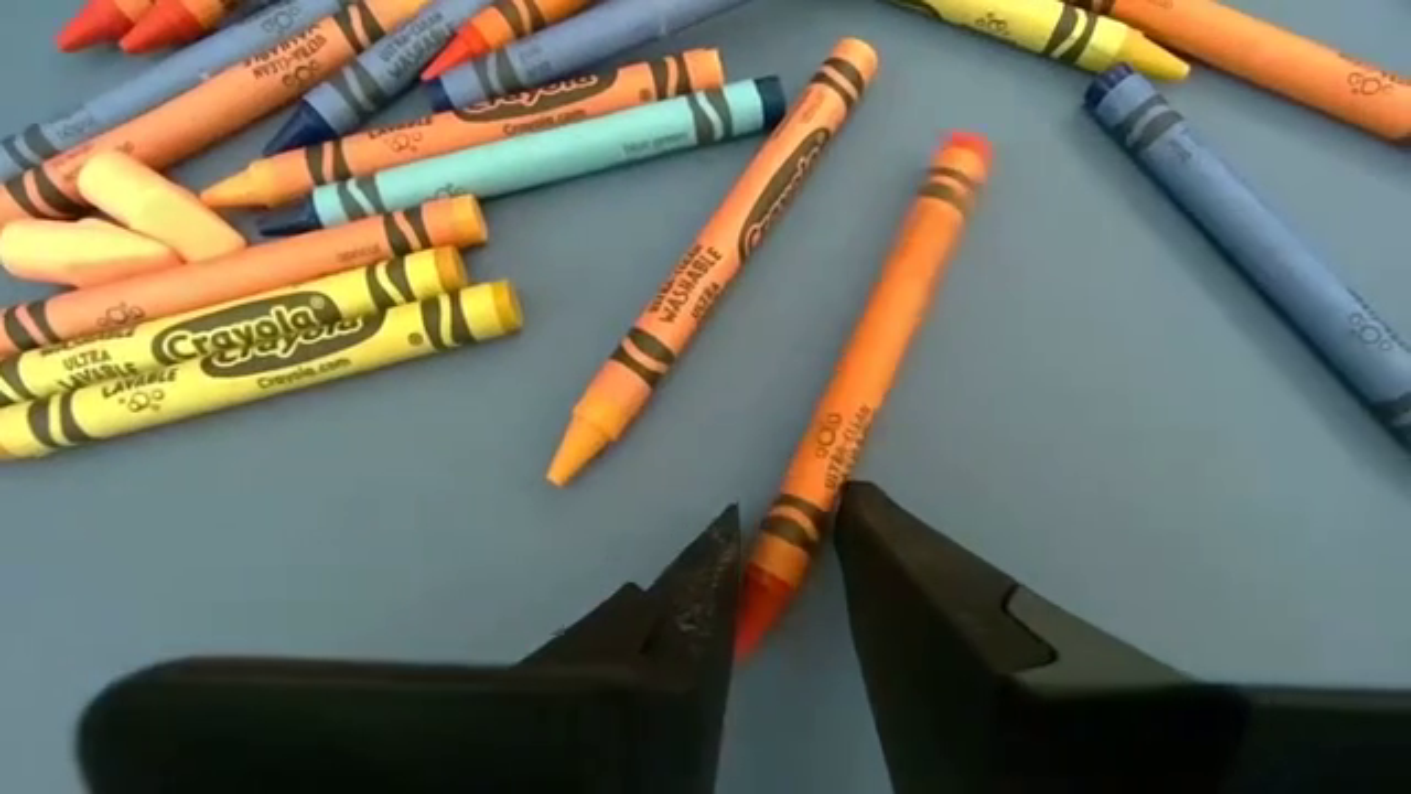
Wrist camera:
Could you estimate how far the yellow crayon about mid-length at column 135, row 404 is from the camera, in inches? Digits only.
4.3

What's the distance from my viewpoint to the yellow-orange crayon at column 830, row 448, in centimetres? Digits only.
10.7

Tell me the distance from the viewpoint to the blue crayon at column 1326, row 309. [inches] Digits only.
4.4

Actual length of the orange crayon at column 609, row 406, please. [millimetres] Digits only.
92

